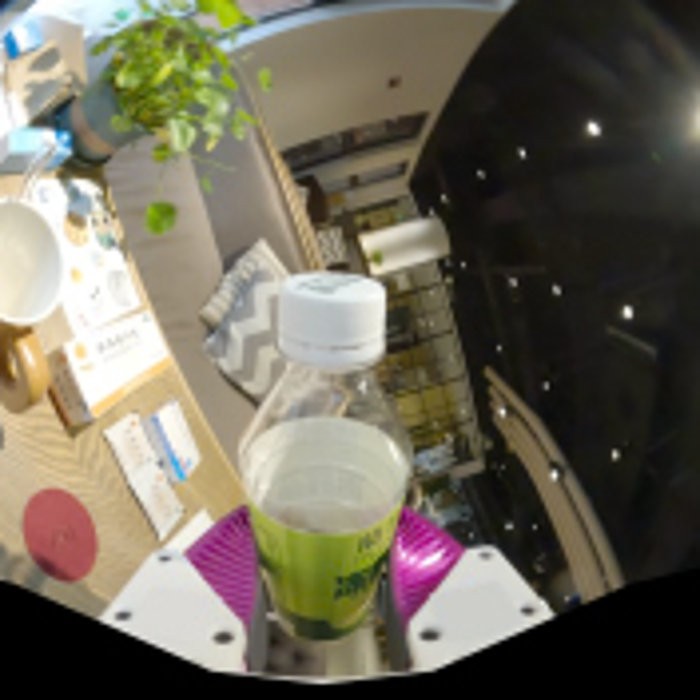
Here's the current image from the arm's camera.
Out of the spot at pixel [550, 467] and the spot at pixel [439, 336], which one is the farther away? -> spot at pixel [439, 336]
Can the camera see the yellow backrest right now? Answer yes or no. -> No.
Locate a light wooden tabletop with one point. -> [200, 415]
